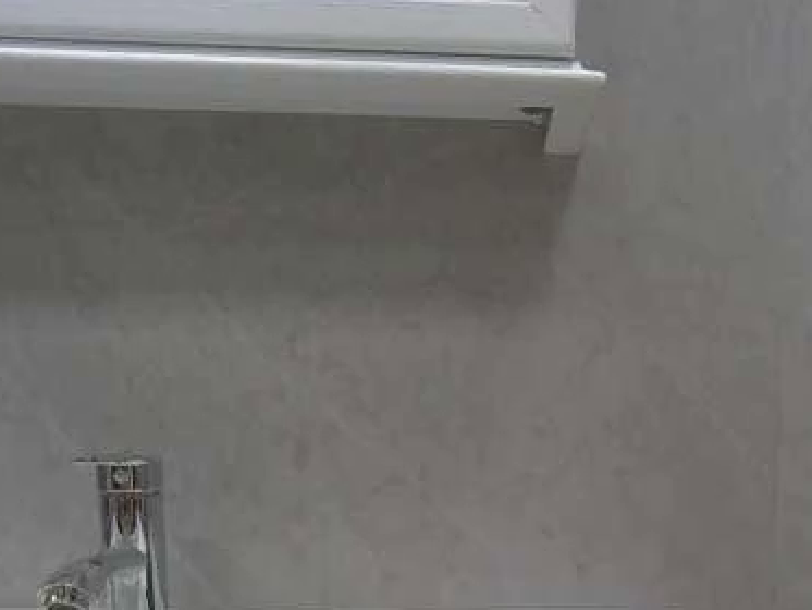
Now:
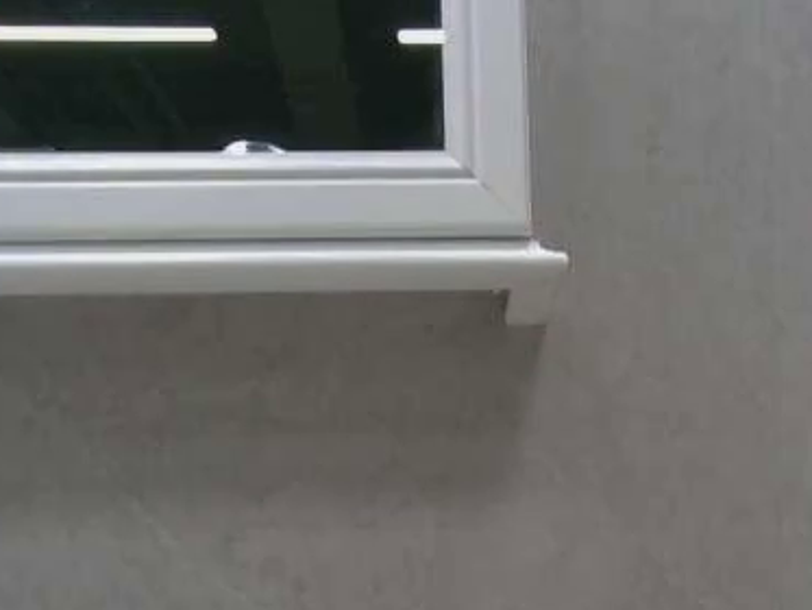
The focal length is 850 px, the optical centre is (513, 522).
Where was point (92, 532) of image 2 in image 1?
[173, 325]
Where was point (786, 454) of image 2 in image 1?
[790, 283]
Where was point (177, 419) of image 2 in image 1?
[249, 226]
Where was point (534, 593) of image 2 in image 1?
[559, 397]
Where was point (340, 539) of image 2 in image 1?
[391, 340]
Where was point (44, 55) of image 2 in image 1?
out of view
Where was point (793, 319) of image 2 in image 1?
[804, 160]
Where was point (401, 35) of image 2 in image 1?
out of view
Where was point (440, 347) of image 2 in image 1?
[485, 171]
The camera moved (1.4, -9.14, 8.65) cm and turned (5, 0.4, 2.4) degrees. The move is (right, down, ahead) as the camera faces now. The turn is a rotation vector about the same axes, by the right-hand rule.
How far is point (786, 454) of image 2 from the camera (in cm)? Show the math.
Same point in image 1: (790, 283)
Lens distortion: small
Without the rotation = (790, 283) rotated by (-5, -0.4, -2.4) degrees = (769, 351)
Parallax in y = 351 - 454 = -103 px
Pixels from centre = 351 - 522 = -171 px
Depth = (focal length * move down - pixels from centre * move ahead) / parallax = (850 * (-9.14) - (-171) * 8.65) / (-103) = (-7769 - (-1479.15)) / (-103) = -6289.85 / (-103) = 61.1 cm
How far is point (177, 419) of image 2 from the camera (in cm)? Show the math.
Same point in image 1: (249, 226)
Lens distortion: small
Without the rotation = (249, 226) rotated by (-5, -0.4, -2.4) degrees = (239, 317)
Parallax in y = 317 - 419 = -102 px
Pixels from centre = 317 - 522 = -205 px
Depth = (focal length * move down - pixels from centre * move ahead) / parallax = (850 * (-9.14) - (-205) * 8.65) / (-102) = (-7769 - (-1773.25)) / (-102) = -5995.75 / (-102) = 58.8 cm
